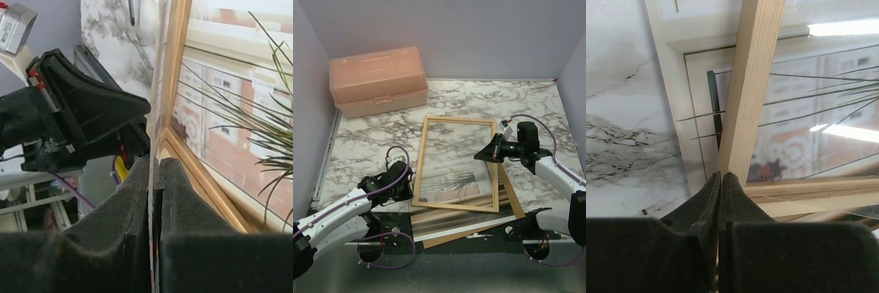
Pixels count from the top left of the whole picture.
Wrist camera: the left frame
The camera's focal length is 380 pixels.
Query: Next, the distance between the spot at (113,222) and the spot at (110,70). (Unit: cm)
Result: A string stretched from the spot at (113,222) to the spot at (110,70) would measure 55.8 centimeters.
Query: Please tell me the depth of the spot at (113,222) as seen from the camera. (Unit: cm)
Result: The picture puts the spot at (113,222) at a depth of 8.4 centimeters.
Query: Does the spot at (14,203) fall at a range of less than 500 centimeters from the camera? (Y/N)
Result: Y
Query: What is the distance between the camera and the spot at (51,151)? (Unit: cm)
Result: The distance from the camera to the spot at (51,151) is 53.3 centimeters.
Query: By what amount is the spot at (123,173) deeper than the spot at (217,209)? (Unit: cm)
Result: From the camera, the spot at (123,173) is more distant than the spot at (217,209) by 30.1 centimeters.
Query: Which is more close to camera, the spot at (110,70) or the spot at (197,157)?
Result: In the comparison between the spot at (110,70) and the spot at (197,157), the closer to the camera is the spot at (197,157).
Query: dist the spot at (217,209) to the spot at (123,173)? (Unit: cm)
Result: From the spot at (217,209) to the spot at (123,173) it is 31.9 centimeters.
